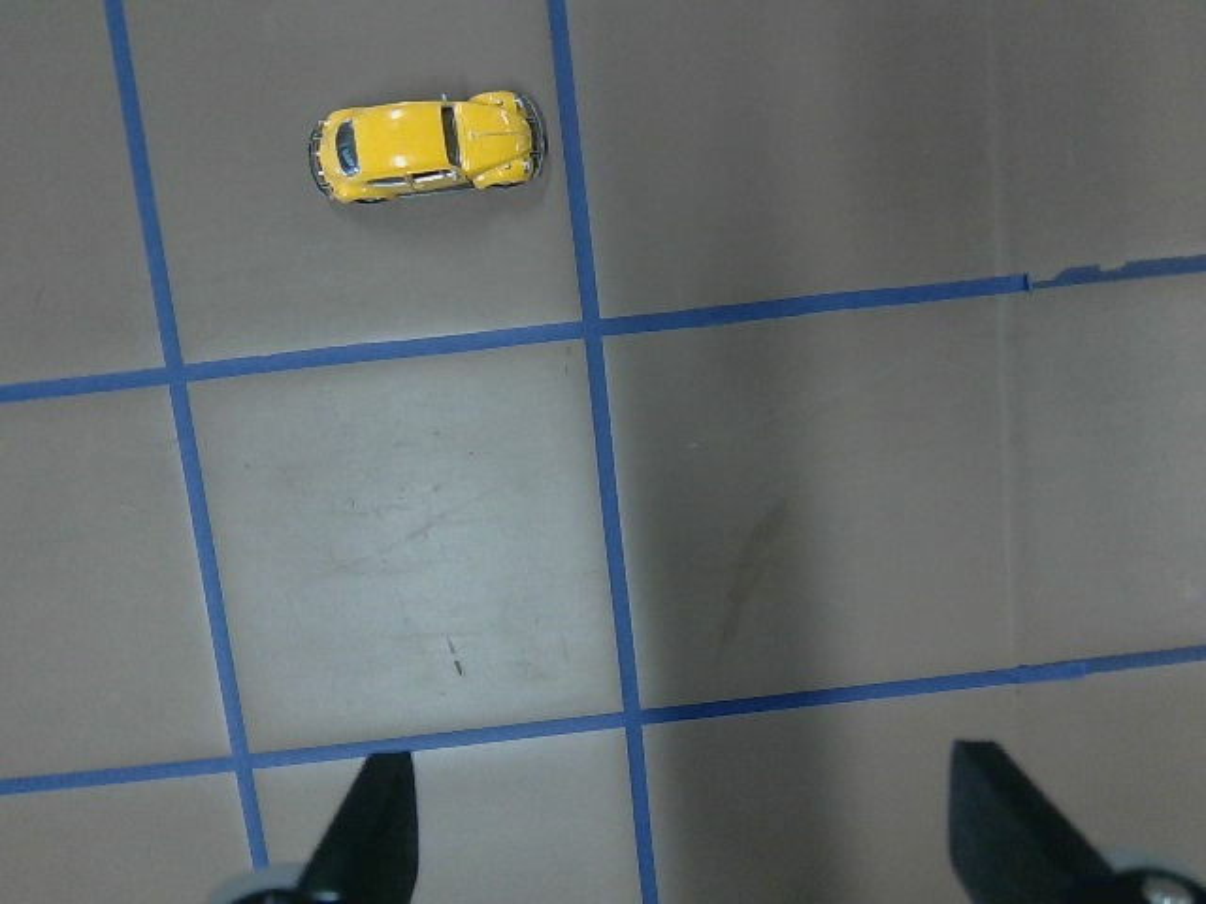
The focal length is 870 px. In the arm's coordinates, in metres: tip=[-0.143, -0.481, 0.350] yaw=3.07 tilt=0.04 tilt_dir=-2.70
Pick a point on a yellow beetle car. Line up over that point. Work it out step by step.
Yellow beetle car: pixel (407, 149)
Where the gripper would land: (613, 494)
Error right in the image ≈ -0.105 m
Error up in the image ≈ 0.190 m
Image right, in the arm's axes = (cos(yaw), sin(yaw)) = (cos(3.07), sin(3.07)) = (-0.997, 0.072)
Image up, in the arm's axes = (-sin(yaw), cos(yaw)) = (-0.072, -0.997)
Move = error right · image right + error up · image up = -0.105 · (-0.997, 0.072) + 0.190 · (-0.072, -0.997) = (0.091, -0.197) m
Target = tip + move = (-0.143, -0.481) + (0.091, -0.197) = (-0.052, -0.678) m
Distance to move = √(0.091² + (-0.197)²) = 0.217 m
Already lined up (within 0.02 m)? 0.217 ≥ 0.02, so no
